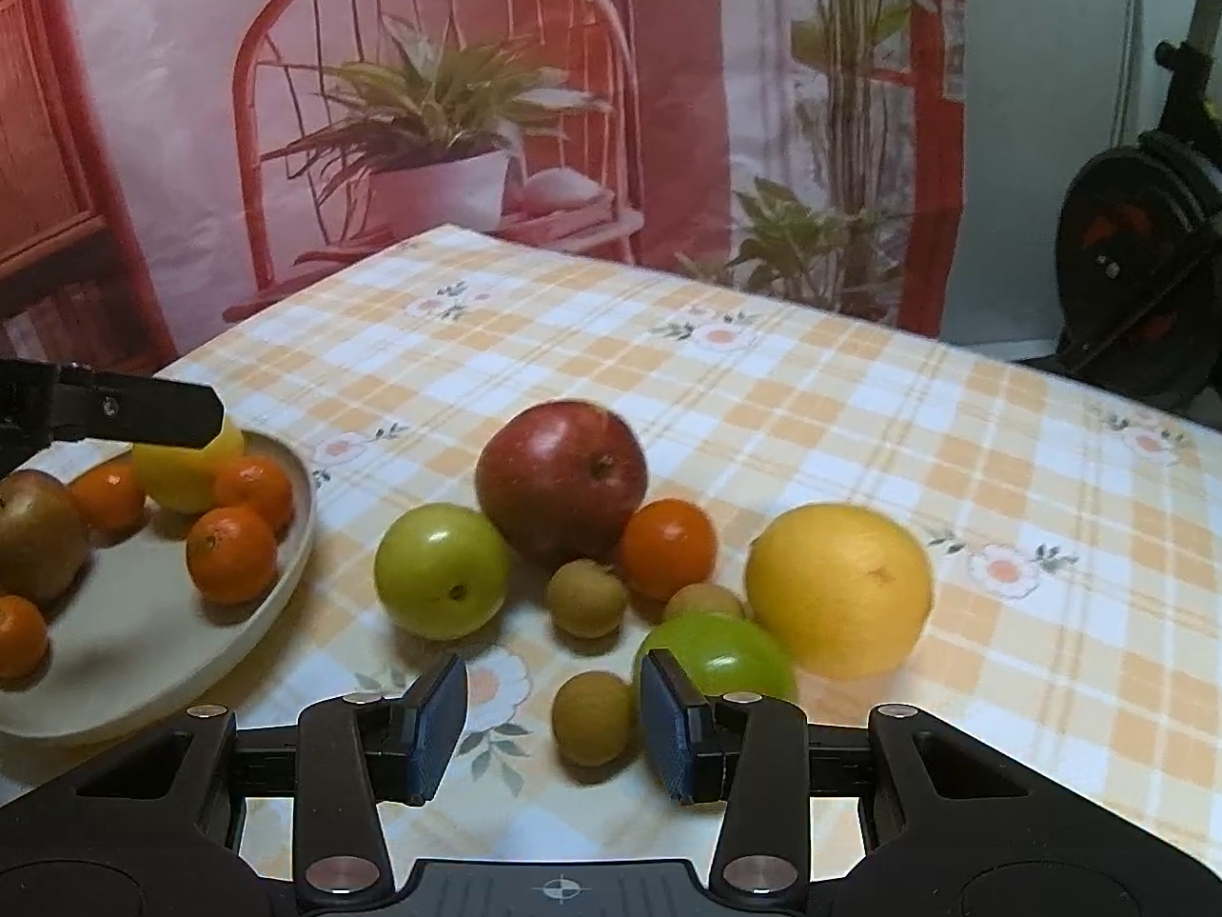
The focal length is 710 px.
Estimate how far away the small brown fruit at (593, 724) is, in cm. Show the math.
Real size ≈ 2.9 cm
Opposite edges: (593, 671), (593, 767)
Size in the image = 767 − 671 = 96 px
Distance from the camera = focal length × real size ÷ size in the image = 710 × 2.9 ÷ 96 = 21.4 cm
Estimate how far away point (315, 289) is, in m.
0.566
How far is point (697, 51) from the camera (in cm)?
64.3
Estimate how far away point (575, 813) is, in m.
0.194
